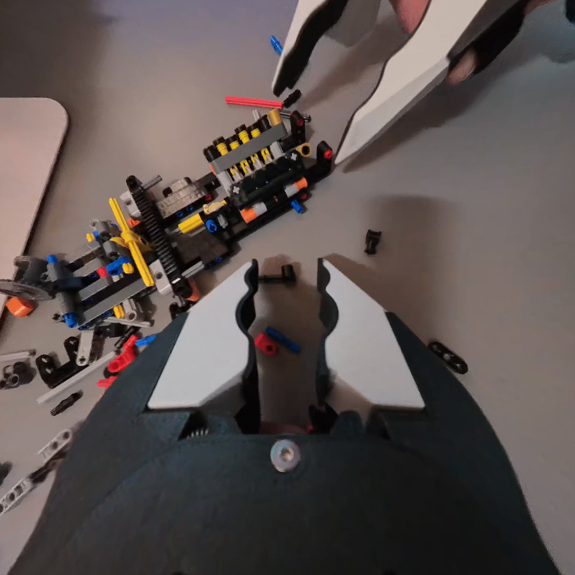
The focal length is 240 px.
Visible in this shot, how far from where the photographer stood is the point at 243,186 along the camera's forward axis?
14.2 centimetres

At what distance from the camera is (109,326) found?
15.7cm

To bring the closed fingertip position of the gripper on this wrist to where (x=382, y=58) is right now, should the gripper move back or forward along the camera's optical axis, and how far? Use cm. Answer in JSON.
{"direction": "forward", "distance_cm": 4.7}

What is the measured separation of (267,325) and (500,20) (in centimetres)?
17.8

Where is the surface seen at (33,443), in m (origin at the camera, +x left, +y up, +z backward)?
(0.159, -0.098, -0.151)

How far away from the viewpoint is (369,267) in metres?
0.160

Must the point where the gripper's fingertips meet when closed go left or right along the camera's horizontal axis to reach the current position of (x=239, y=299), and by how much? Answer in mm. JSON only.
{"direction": "left", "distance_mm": 20}

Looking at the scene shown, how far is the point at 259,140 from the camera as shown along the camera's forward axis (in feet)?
0.512

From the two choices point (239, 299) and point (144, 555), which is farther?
point (239, 299)

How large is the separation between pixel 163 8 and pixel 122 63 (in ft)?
0.237

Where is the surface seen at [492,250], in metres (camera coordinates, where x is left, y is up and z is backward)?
(-0.133, 0.024, -0.156)

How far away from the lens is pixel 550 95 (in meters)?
0.179

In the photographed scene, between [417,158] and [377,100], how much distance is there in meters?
0.070

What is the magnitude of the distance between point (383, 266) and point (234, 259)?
101mm

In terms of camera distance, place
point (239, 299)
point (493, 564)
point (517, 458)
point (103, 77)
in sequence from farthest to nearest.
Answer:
point (103, 77) > point (517, 458) > point (239, 299) > point (493, 564)

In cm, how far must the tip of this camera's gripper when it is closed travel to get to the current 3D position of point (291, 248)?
2.0

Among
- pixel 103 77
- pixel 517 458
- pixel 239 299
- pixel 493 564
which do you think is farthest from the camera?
pixel 103 77

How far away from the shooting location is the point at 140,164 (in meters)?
0.193

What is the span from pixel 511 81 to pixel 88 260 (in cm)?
34.2

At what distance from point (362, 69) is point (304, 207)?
132 millimetres

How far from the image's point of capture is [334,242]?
16.6 cm

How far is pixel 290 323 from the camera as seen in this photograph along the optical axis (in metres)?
0.156

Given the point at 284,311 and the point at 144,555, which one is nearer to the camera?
the point at 144,555

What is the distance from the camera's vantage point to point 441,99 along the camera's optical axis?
0.608 ft

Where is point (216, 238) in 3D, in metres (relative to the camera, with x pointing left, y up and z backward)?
(0.048, 0.033, -0.161)

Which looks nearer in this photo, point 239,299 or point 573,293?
point 239,299

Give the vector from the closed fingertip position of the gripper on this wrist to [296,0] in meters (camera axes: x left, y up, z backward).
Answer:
(-0.008, 0.247, -0.069)
